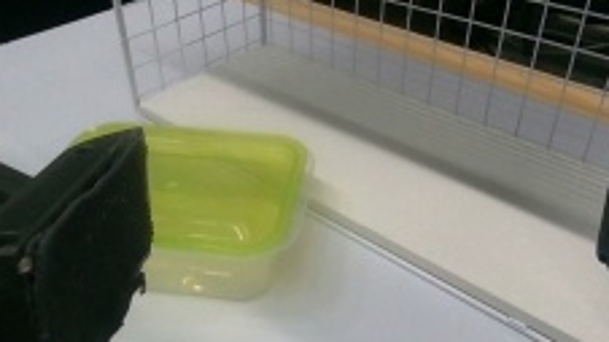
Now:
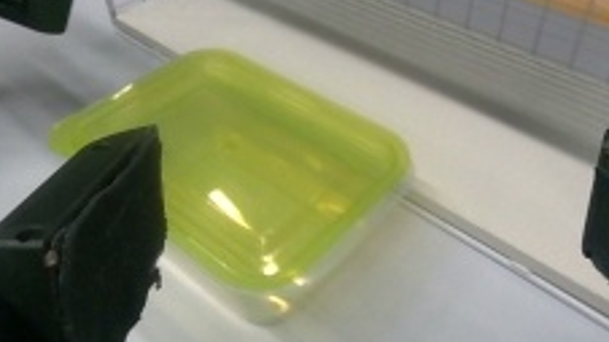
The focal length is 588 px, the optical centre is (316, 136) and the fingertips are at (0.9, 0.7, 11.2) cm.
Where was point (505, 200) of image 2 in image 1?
[502, 265]
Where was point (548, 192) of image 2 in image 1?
[540, 258]
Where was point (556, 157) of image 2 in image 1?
[546, 228]
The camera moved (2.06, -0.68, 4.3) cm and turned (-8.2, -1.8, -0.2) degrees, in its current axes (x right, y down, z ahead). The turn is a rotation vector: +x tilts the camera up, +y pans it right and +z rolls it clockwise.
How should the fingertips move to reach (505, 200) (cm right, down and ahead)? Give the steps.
In image 1: (502, 265)
Lens distortion: small
With the camera's turn undone = (502, 265) rotated by (8.2, 1.8, 0.2) degrees = (518, 180)
Disparity in y = 180 - 200 = -20 px
Pixels from centre = 180 - 136 = 44 px
Depth = (focal length * move down - pixels from centre * move ahead) / disparity = (588 * (-0.68) - 44 * 4.3) / (-20) = (-399.84 - 189.2) / (-20) = -589.04 / (-20) = 29.5 cm
Right of the camera = (x - centre x) * depth / focal length = (505 - 316) * 29.5 / 588 = 9.5 cm
Down from the camera = (y - centre y) * depth / focal length = (200 - 136) * 29.5 / 588 = 3.2 cm
From the fingertips = (right, down, depth) - fingertips = (9.5, 3.2, 29.5) - (0.9, 0.7, 11.2) = (8.6, 2.5, 18.3) cm
If I closed now, would that point be between the fingertips? no
